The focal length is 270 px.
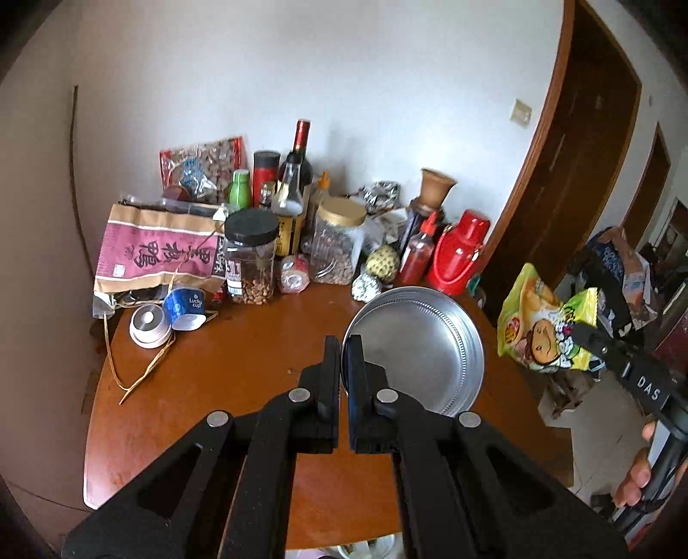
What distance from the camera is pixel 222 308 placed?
432 mm

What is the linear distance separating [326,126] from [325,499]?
29.81 inches

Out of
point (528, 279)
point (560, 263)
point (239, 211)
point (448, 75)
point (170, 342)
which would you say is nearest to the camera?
point (528, 279)

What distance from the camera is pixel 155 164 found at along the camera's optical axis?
546 millimetres

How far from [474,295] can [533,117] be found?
0.703 metres

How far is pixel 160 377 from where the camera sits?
30.4 centimetres

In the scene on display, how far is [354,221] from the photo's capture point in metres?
0.462

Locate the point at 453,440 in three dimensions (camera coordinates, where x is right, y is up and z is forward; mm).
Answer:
(33, -50, 65)

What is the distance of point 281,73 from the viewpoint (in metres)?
0.486

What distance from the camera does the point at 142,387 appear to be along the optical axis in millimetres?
280

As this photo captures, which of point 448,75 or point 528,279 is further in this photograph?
point 448,75

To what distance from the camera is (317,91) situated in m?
0.537

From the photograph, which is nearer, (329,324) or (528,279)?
(528,279)

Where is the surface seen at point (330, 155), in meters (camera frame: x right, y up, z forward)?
(-0.040, 0.329, 0.662)

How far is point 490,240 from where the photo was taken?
37.76 inches

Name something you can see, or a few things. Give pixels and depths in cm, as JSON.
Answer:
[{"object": "pink paper bag", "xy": [159, 254], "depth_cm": 40.8}, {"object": "foil ball", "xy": [366, 287], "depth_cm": 50.3}, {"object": "blue cup", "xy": [186, 308], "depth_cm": 34.3}, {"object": "round silver metal lid", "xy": [415, 349], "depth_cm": 14.2}, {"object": "brown table", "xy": [241, 370], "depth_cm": 35.5}]

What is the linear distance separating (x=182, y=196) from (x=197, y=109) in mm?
232

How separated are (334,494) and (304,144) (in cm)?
59.4
